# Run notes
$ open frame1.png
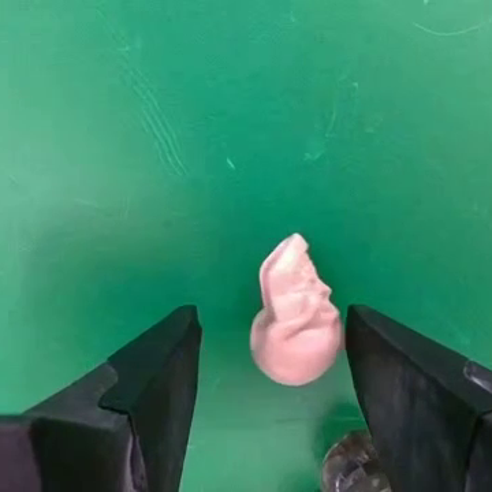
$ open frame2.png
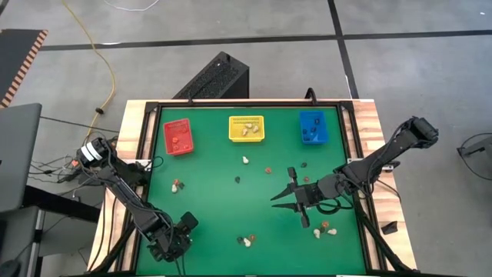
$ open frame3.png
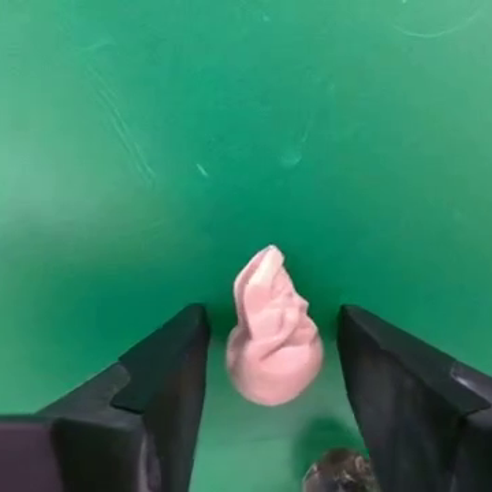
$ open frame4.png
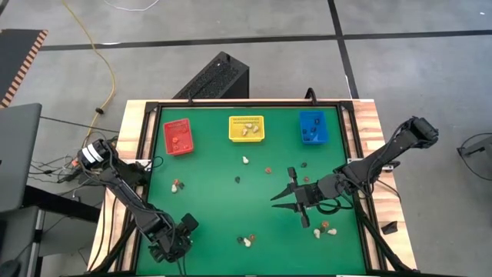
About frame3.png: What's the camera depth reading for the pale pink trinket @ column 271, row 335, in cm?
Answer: About 9.6 cm
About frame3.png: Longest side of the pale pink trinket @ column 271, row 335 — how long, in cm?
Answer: About 3.1 cm
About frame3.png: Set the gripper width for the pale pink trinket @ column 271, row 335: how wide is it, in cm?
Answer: About 1.9 cm
